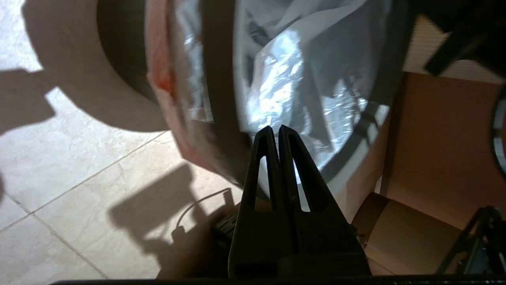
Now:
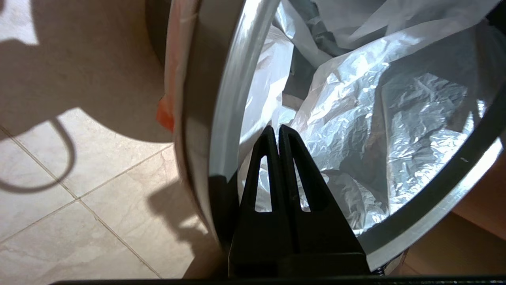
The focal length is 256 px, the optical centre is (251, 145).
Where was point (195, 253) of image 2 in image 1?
[161, 264]
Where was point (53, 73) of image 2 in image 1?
[1, 88]
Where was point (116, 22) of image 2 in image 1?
[67, 40]
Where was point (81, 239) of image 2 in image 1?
[35, 257]
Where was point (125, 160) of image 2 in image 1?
[81, 171]
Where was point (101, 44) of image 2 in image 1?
[52, 60]
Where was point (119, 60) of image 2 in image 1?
[71, 75]
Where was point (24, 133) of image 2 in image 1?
out of view
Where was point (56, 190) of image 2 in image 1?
[6, 205]
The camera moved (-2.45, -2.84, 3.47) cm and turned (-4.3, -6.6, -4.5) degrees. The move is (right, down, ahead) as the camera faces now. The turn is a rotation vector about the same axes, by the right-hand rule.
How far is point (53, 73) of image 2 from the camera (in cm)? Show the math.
In image 1: (1, 88)
Lens distortion: small
Corrected for the turn = (1, 88) rotated by (4.3, 6.6, 4.5) degrees = (54, 57)
Disparity in y = 57 - 73 = -16 px
Pixels from centre = 57 - 145 = -88 px
Depth = (focal length * move down - pixels from centre * move ahead) / disparity = (256 * (-2.84) - (-88) * 3.47) / (-16) = (-727.04 - (-305.36)) / (-16) = -421.68 / (-16) = 26.4 cm
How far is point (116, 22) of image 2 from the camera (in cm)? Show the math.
In image 1: (67, 40)
Lens distortion: small
Corrected for the turn = (67, 40) rotated by (4.3, 6.6, 4.5) degrees = (112, 13)
Disparity in y = 13 - 22 = -9 px, too small to triangulate
Depth by eye ≈ 27.6 cm
